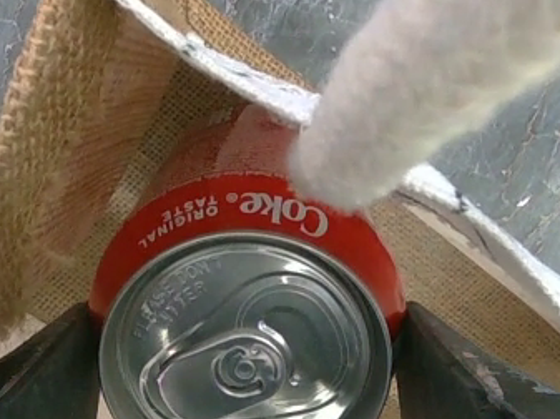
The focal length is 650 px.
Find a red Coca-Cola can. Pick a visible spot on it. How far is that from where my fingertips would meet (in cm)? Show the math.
Where the fingertips would meet: at (249, 315), depth ≈ 14.9 cm
Red Coca-Cola can: at (246, 300), depth ≈ 11.8 cm
Forward = object depth − fingertip depth = 11.8 − 14.9 = -3.1 cm
Right of the fingertips ≈ 0.0 cm
Down from the fingertips ≈ -0.7 cm
Distance = √(forward² + right² + down²) = √((-3.1)² + 0.0² + (-0.7)²) = 3.2 cm
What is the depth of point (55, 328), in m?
0.124
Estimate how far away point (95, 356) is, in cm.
13.1
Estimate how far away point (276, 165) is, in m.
0.127
